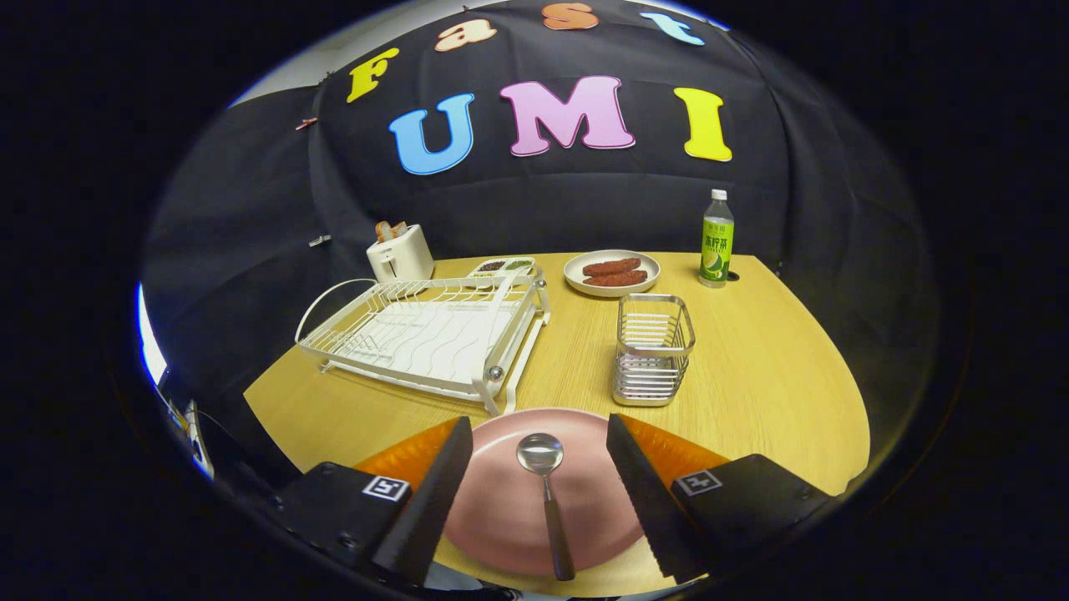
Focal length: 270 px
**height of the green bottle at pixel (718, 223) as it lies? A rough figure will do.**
It's 194 millimeters tall.

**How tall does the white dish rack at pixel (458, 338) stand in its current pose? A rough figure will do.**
I'd say 130 millimeters.

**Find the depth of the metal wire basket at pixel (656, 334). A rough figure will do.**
It's about 348 millimeters away.

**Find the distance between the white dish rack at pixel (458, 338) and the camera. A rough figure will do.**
The white dish rack at pixel (458, 338) sits about 423 millimeters away.

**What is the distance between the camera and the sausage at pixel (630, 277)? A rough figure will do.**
The sausage at pixel (630, 277) sits about 498 millimeters away.

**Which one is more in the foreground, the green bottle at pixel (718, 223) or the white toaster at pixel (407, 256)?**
The green bottle is nearer.

